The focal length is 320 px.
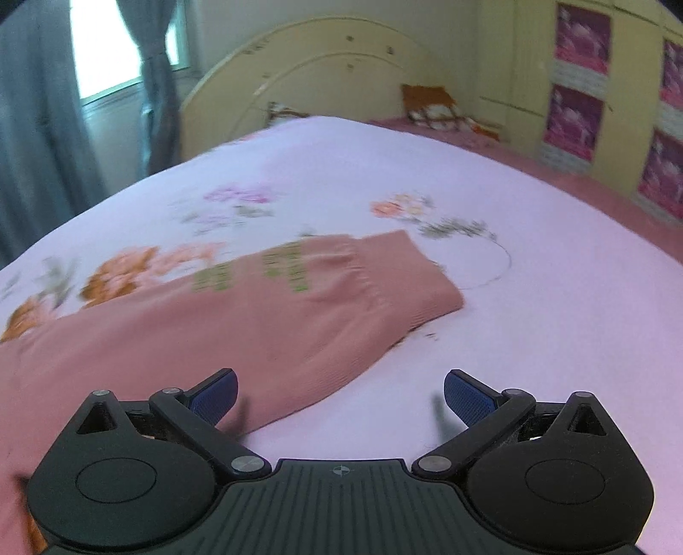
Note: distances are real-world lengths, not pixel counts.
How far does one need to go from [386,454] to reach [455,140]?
175.5cm

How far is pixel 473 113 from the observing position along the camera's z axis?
195.3 centimetres

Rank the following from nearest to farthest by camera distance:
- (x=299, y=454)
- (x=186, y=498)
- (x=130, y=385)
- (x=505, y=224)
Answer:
(x=186, y=498), (x=299, y=454), (x=130, y=385), (x=505, y=224)

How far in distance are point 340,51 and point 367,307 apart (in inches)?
60.48

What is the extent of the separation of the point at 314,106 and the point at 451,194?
4.179 feet

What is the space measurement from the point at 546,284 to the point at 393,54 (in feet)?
5.66

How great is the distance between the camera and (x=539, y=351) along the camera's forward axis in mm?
187

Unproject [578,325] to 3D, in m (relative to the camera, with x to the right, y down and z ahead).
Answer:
(0.188, 0.024, 0.202)

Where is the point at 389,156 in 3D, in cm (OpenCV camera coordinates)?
(6.8, -20.1, 42.7)

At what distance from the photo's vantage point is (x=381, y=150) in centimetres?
44.5

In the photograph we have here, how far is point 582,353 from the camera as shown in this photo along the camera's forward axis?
0.598 feet

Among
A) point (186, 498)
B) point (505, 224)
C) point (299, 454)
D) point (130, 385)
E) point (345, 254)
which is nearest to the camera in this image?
point (186, 498)

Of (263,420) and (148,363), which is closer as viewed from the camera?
(263,420)

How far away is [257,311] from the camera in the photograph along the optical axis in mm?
225

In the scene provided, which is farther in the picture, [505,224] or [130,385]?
[505,224]

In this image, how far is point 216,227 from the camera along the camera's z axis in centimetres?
32.0

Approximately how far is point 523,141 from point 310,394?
2.42 meters

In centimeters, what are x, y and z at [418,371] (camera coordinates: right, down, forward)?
(4.6, 4.6, 18.5)

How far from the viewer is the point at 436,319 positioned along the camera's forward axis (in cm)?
21.4

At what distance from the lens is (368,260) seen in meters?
0.25

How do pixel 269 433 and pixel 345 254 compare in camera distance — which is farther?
pixel 345 254

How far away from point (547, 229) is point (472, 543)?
348 mm

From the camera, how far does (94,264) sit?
0.954 ft
